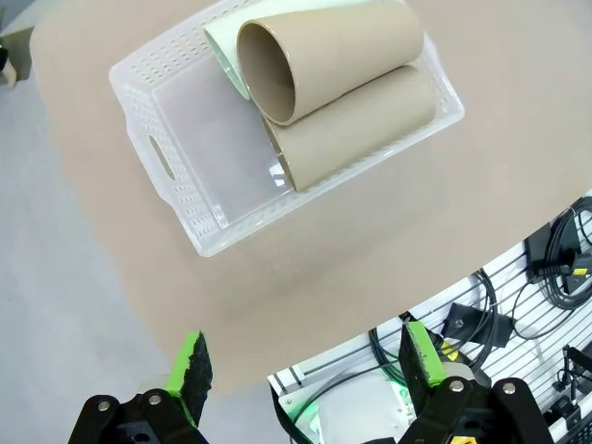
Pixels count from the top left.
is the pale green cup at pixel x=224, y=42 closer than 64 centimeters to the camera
Yes.
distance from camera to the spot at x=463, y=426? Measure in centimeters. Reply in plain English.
The camera is separated from the spot at x=463, y=426 by 8.5 centimeters.
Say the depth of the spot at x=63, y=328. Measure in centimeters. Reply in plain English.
From the viewpoint of this photo, the spot at x=63, y=328 is 127.3 centimeters away.
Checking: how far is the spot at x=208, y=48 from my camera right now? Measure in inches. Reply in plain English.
The depth of the spot at x=208, y=48 is 14.2 inches.
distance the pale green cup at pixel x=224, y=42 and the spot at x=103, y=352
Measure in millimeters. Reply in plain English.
A straight line from the pale green cup at pixel x=224, y=42 to the spot at x=103, y=352 would be 1466 millimeters long.
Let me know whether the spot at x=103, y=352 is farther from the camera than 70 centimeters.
Yes.
